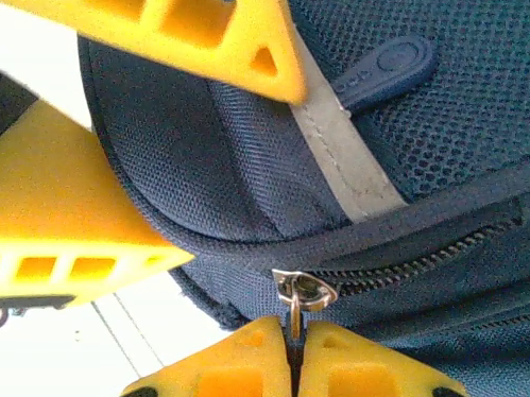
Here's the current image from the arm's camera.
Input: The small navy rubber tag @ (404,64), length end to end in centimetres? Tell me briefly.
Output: Somewhere around 2.1 cm.
